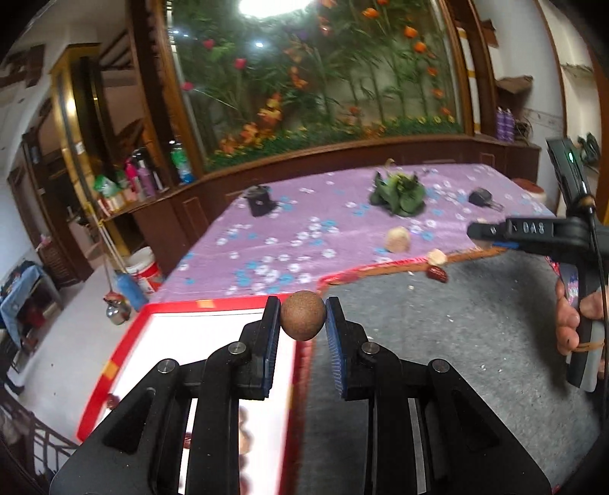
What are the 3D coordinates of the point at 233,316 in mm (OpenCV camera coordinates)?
(-91, 90, 297)

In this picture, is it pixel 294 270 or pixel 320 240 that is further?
pixel 320 240

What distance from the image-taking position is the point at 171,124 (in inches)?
51.97

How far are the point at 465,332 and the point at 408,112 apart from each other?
1403 mm

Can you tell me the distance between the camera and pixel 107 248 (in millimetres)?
1588

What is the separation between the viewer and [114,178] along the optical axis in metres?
1.469

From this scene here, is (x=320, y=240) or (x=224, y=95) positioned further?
(x=224, y=95)

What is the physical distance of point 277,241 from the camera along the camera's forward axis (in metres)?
0.446

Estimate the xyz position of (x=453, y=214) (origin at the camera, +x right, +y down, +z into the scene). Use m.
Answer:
(0.297, -0.067, 0.388)

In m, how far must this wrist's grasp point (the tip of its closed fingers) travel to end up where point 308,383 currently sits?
0.115

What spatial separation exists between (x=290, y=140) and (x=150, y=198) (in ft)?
3.321

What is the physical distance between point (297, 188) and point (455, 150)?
44.80 inches

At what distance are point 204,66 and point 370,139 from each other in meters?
1.118

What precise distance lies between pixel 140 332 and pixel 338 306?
0.337 meters

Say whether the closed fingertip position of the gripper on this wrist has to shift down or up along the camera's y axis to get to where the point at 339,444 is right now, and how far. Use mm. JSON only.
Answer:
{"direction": "down", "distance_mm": 124}

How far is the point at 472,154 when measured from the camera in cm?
110.7

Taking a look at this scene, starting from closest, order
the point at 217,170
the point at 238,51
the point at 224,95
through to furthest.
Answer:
the point at 238,51 < the point at 224,95 < the point at 217,170

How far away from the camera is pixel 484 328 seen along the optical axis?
18.8 centimetres

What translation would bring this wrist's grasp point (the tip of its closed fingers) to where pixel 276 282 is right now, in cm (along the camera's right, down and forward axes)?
(-3.8, 1.5, 21.5)

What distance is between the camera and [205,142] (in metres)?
1.328

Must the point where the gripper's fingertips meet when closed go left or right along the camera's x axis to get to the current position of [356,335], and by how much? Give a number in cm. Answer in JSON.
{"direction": "right", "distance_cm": 2.2}

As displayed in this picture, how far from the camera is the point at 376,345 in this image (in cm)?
7.6

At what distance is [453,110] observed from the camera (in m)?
1.055

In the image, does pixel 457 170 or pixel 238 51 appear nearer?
pixel 457 170

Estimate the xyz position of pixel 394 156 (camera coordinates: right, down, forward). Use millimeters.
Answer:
(532, -534, 1209)

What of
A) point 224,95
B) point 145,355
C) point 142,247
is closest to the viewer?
point 145,355

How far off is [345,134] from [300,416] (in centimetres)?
137.6
